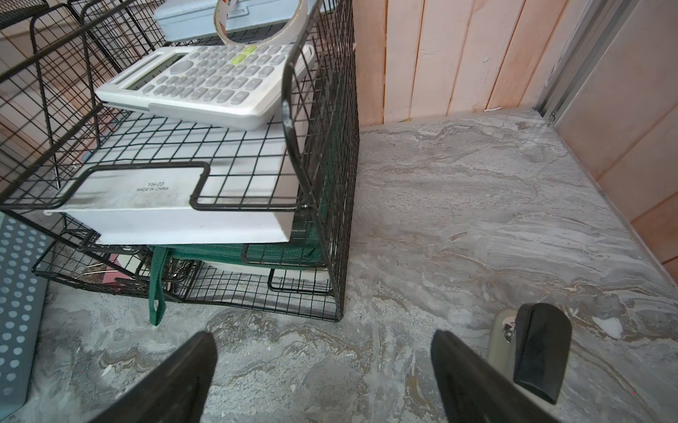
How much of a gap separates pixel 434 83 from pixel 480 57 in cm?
7.0

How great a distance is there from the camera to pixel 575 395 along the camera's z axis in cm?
20.5

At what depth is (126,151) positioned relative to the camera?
0.165 metres

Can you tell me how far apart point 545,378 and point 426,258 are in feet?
0.457

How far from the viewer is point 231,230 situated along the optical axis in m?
0.166

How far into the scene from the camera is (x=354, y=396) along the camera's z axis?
0.234m

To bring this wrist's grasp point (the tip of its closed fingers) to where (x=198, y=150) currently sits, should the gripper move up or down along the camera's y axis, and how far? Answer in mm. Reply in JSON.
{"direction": "up", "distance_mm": 85}

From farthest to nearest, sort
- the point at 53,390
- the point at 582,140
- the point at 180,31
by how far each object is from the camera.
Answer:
the point at 582,140, the point at 53,390, the point at 180,31

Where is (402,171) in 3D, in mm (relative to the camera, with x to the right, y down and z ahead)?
(122, -55, 376)

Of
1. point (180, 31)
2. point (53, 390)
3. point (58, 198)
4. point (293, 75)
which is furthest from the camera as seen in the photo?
point (53, 390)

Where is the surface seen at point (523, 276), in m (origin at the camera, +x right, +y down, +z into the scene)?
(0.220, 0.071, 0.262)

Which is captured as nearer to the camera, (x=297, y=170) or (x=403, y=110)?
(x=297, y=170)

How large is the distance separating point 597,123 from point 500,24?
19.2 centimetres

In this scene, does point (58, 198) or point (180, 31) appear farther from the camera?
point (180, 31)

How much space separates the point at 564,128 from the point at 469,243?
27.8 centimetres

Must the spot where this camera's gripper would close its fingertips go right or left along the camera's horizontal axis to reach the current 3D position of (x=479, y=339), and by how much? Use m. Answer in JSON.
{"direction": "right", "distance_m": 0.156}

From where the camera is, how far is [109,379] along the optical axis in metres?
0.289

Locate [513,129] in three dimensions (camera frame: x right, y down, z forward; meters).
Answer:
(0.301, -0.117, 0.377)

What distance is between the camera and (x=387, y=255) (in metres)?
0.306

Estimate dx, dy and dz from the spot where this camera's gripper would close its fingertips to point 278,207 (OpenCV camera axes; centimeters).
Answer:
(-2.3, -5.1, 1.4)

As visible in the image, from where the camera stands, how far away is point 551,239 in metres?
0.277

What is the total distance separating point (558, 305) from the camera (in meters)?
0.242

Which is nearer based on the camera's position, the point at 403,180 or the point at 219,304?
the point at 219,304

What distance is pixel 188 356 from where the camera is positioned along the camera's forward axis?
0.078m

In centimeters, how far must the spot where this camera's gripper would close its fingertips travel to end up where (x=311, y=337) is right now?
19.6

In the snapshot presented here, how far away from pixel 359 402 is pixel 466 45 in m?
0.465

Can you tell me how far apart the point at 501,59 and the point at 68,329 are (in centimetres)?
74.9
